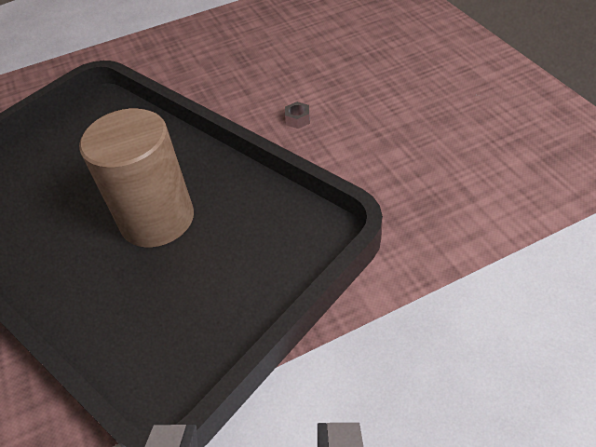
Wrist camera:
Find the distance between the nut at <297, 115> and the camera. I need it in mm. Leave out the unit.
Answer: 304
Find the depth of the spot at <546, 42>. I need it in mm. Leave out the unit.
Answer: 1764
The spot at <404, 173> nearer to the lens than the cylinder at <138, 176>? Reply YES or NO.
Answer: NO
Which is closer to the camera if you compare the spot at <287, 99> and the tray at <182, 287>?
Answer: tray at <182, 287>
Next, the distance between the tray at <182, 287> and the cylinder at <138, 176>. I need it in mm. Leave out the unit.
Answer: 50
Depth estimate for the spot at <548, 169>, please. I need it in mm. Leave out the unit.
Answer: 264
